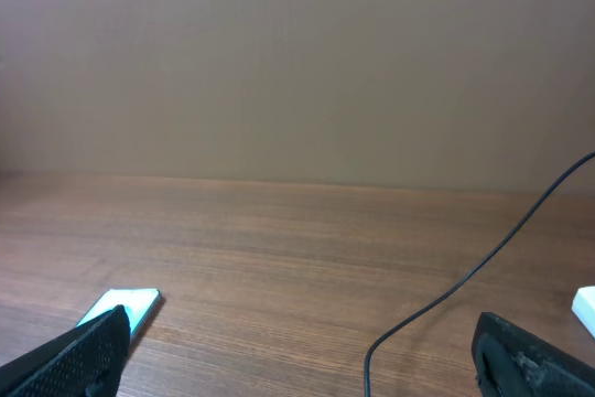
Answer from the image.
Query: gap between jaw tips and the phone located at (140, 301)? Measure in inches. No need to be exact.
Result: roughly 13 inches
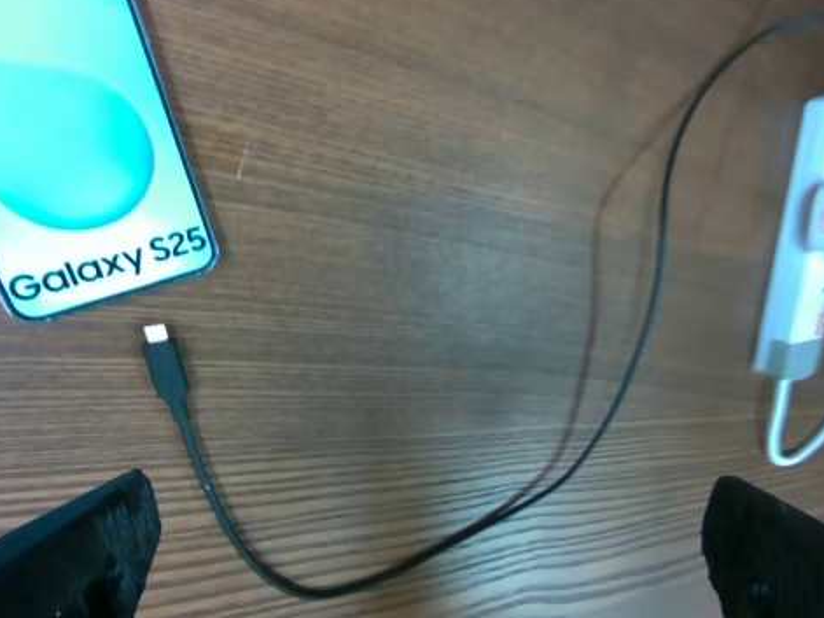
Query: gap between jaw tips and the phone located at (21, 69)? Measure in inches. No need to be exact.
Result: roughly 7 inches
